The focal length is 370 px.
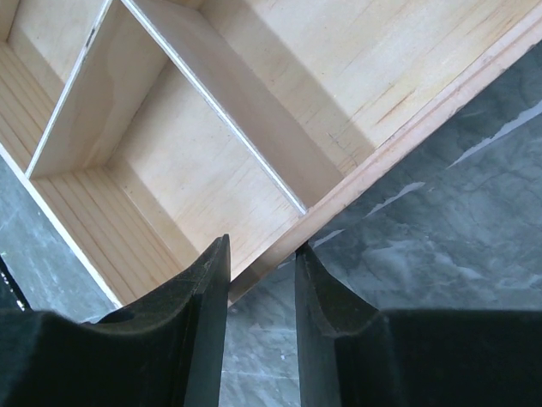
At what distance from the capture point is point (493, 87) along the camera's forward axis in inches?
5.09

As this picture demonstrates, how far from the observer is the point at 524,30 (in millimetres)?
92

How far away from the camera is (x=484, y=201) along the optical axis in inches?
5.49

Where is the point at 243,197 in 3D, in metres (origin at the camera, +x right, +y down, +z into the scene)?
(-0.013, -0.003, 0.180)

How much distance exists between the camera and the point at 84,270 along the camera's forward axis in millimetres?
267

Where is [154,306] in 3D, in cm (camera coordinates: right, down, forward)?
(-2.5, 2.2, 8.2)

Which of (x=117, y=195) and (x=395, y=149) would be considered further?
(x=117, y=195)

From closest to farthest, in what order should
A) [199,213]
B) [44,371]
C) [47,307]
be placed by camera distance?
[44,371], [199,213], [47,307]

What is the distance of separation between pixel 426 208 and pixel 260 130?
0.243ft

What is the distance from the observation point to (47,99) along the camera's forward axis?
0.227 m

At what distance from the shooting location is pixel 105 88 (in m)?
0.171

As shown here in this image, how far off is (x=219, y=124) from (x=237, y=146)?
0.53 inches

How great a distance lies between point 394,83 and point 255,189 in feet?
0.249

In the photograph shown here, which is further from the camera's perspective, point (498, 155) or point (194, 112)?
point (194, 112)

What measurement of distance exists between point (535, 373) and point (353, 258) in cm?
14.2

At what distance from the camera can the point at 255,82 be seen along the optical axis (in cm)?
15.9

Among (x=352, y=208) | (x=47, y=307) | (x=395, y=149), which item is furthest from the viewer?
(x=47, y=307)

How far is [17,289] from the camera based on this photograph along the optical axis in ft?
1.044

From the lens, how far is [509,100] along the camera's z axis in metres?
0.128

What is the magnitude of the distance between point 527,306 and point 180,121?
17.2 centimetres

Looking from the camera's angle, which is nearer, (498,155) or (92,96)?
(498,155)

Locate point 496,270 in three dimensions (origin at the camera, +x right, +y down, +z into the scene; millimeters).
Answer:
(88, 26, 143)

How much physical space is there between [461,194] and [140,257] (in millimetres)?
154
